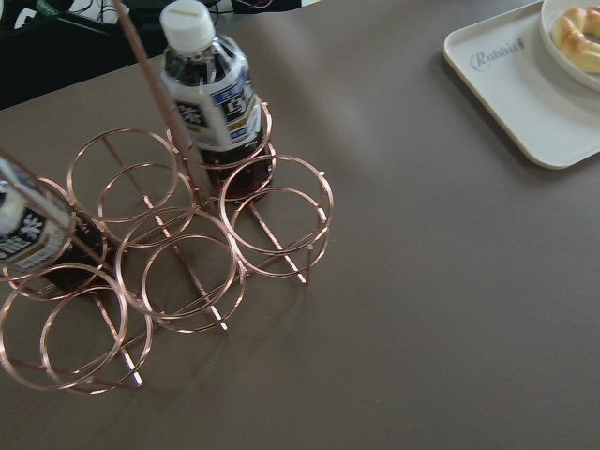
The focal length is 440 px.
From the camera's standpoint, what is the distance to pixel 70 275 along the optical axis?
378mm

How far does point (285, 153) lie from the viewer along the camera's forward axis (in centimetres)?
49.0

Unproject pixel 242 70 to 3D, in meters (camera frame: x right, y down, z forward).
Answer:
(-0.045, -0.120, 0.335)

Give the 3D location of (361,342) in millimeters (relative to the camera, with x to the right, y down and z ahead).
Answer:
(57, 108, 409)

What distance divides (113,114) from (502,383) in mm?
494

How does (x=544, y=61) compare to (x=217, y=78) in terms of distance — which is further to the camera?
(x=544, y=61)

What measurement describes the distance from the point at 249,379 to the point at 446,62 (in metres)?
0.45

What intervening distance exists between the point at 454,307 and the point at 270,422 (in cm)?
20.4

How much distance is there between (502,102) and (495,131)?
0.148 ft

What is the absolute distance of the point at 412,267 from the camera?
44.1 centimetres

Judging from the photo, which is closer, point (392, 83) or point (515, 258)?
point (515, 258)

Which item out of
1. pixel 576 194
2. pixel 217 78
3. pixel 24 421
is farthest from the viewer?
pixel 576 194

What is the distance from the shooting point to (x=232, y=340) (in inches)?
15.98

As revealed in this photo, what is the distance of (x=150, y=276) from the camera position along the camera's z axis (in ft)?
1.40

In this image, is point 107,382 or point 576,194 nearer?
point 107,382

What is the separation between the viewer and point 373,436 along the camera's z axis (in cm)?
37.7

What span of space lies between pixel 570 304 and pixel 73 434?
0.48 metres

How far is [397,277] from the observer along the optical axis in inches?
17.18

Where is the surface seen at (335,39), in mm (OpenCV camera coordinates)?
(45, -242, 561)

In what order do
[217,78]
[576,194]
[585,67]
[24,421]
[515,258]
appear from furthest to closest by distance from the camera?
[585,67] > [576,194] > [515,258] > [24,421] > [217,78]

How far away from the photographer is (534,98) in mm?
533

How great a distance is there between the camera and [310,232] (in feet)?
1.49

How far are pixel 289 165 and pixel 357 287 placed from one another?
155mm
